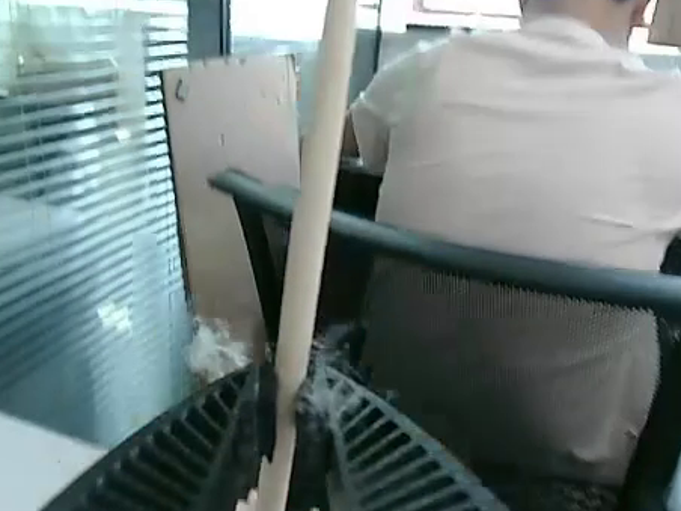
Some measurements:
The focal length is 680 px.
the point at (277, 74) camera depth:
1.341 metres.
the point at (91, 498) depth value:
0.092 metres.
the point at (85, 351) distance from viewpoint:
1.113 metres.
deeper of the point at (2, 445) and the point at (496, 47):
The point at (496, 47).
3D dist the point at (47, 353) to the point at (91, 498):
1.044 metres.
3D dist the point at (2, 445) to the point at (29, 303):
0.469 metres.
